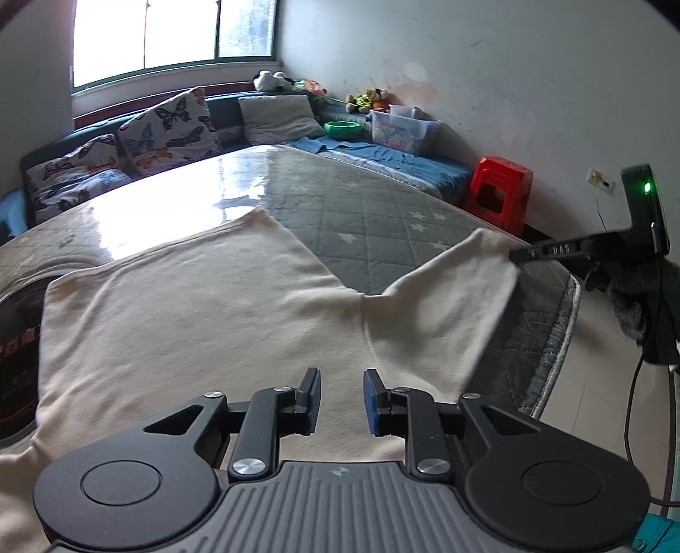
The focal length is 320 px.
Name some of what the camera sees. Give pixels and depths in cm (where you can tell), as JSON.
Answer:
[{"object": "cream long-sleeved shirt", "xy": [204, 306], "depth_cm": 23.7}, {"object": "quilted grey table", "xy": [383, 213], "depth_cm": 40.0}, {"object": "dark round hotplate", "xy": [17, 340]}]

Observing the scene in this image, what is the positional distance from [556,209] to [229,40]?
9.780ft

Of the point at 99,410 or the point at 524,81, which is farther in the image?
the point at 524,81

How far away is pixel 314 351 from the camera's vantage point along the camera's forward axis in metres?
0.214

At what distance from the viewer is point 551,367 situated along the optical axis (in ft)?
0.708

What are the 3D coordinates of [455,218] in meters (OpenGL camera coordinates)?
(0.163, 0.115, -0.417)

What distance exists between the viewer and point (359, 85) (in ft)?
6.665

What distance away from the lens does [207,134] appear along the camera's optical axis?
1.629m

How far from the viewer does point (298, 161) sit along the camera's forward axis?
55.9 centimetres

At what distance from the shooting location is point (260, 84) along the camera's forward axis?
1902 mm

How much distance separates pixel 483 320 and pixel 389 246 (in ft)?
0.444

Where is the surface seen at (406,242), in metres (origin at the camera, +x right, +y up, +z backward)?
(0.073, 0.063, -0.346)

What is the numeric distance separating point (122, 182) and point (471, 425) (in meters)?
1.758

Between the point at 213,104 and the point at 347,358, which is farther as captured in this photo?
the point at 213,104

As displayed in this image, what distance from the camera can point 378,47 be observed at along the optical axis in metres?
1.737

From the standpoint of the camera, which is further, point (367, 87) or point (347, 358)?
point (367, 87)

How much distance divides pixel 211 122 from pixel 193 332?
6.711 feet

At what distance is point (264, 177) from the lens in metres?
0.479
